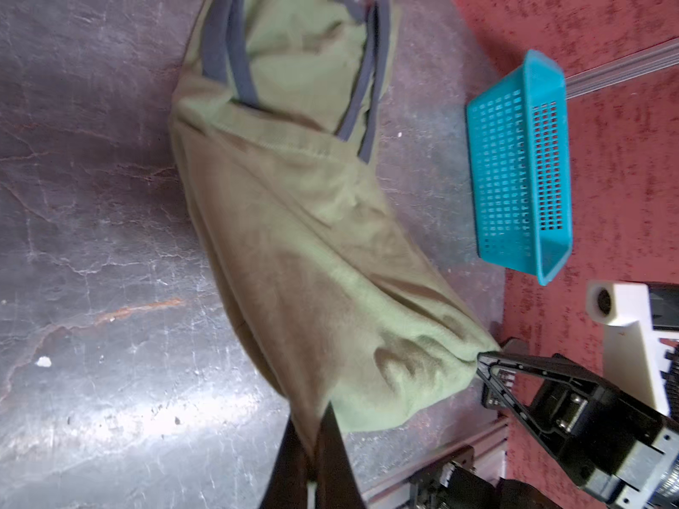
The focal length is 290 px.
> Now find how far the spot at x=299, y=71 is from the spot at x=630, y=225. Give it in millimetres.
Roughly 737 mm in a straight line.
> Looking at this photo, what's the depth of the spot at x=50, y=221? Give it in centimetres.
15.2 cm or so.
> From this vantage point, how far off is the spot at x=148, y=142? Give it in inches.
That's 7.4 in.
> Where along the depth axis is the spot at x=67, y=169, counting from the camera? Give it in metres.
The spot at x=67, y=169 sits about 0.157 m away.
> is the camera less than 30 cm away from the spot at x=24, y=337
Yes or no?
Yes
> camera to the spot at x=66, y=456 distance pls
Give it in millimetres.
Estimated at 157 mm.
